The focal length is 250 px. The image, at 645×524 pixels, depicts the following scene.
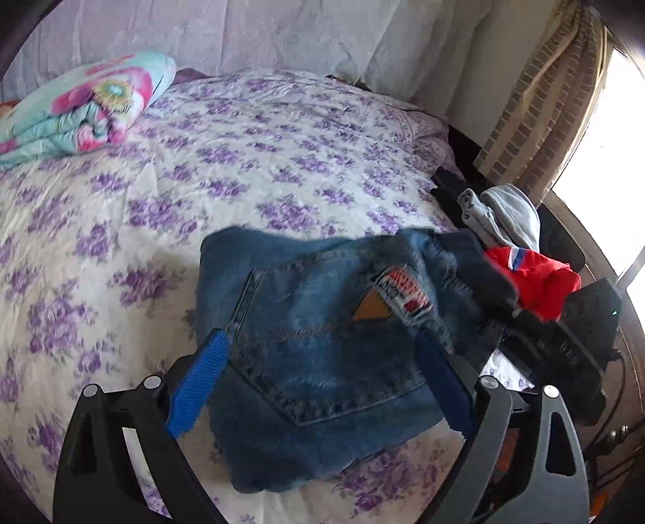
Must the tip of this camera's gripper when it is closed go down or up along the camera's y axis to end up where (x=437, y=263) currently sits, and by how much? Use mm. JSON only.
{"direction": "up", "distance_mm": 37}

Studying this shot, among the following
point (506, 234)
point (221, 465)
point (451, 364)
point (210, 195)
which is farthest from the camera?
point (506, 234)

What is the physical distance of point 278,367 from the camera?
12.7cm

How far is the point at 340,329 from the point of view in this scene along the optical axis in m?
0.150

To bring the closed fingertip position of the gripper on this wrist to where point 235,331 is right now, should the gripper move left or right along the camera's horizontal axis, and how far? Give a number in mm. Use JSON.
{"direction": "left", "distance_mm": 49}

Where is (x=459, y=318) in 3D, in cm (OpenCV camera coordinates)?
(10.9, 4.1, 17.1)

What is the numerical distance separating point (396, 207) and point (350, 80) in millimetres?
545

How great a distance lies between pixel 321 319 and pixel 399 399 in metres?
0.070

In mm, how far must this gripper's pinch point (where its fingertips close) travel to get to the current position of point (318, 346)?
16

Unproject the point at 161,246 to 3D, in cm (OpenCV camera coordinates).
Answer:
(-15.0, -1.8, 19.9)

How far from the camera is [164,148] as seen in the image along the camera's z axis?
30.3 centimetres

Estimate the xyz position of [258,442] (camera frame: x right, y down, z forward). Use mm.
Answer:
(-32, 91, 102)

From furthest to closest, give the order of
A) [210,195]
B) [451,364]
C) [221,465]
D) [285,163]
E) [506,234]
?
[506,234] → [285,163] → [210,195] → [221,465] → [451,364]

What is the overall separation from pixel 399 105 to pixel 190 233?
0.822 m

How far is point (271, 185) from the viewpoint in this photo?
0.325m

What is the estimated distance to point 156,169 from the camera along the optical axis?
0.872 feet

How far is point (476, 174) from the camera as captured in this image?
27.69 inches

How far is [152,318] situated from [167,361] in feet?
0.123

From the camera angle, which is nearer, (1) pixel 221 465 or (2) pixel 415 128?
(1) pixel 221 465

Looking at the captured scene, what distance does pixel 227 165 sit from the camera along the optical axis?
32.5 cm

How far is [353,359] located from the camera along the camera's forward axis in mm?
141

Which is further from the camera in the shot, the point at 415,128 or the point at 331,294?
the point at 415,128

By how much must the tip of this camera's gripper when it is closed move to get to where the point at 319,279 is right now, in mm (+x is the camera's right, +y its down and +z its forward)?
(0, -25, 34)

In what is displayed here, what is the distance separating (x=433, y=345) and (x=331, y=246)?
0.113 meters

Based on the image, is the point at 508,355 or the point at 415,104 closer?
the point at 508,355

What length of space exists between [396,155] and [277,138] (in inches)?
13.88

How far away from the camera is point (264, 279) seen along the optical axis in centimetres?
15.6
